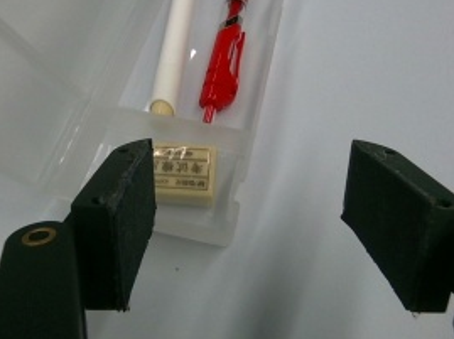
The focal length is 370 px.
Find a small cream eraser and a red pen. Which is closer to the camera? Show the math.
Small cream eraser: at (186, 162), depth ≈ 15.0 cm
Red pen: at (220, 86), depth ≈ 17.1 cm
Compare the depths: 15.0 < 17.1
Closer: small cream eraser
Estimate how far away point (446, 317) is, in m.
0.13
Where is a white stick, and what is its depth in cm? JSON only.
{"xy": [172, 58], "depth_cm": 17.9}
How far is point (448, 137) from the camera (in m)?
0.17
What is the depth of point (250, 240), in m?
0.15
